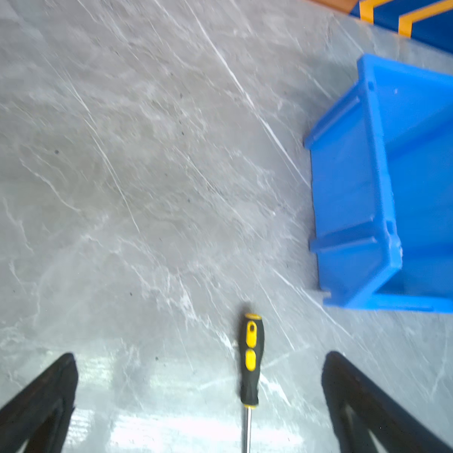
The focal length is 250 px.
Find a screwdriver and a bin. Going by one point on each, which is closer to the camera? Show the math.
Screwdriver: pixel (252, 327), depth: about 27.0 cm
Bin: pixel (416, 244), depth: about 32.7 cm
Comparison: 27.0 < 32.7
Answer: screwdriver
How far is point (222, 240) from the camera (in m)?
0.30
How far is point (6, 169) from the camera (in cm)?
27.2
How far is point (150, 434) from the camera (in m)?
0.25
